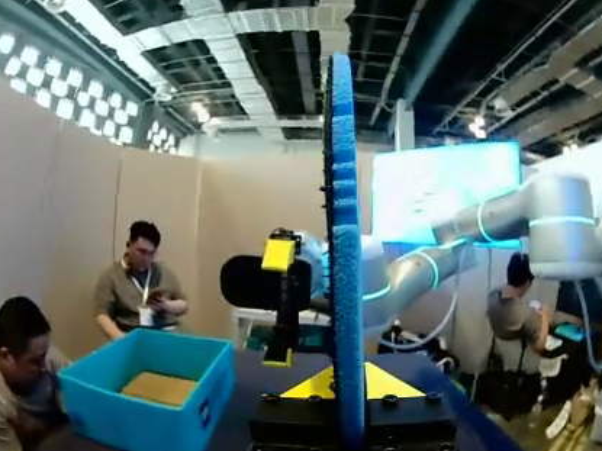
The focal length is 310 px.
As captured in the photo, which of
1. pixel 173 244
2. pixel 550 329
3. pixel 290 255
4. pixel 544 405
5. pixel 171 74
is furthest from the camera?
pixel 171 74

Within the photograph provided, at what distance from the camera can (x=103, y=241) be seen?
2.108 meters

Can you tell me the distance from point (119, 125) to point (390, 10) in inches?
231.33

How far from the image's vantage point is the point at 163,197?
250.6 cm

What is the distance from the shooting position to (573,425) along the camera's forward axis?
1049 millimetres

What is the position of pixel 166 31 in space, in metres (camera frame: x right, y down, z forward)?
(-2.589, -3.489, 4.350)

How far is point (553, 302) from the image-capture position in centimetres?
197.3

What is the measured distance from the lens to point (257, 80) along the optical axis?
6.053m

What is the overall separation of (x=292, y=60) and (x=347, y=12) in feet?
6.618

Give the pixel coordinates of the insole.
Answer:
(340, 313)

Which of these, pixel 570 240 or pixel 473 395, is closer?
pixel 570 240

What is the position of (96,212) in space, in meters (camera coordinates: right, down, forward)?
(-1.648, -0.134, 2.055)

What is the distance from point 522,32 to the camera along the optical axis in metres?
3.617

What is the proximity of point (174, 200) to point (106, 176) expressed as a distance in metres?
0.687

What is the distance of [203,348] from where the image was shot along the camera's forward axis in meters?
0.761

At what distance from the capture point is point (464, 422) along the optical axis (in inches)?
20.87

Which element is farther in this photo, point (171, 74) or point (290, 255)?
point (171, 74)

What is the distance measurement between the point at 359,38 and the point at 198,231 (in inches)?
189.08
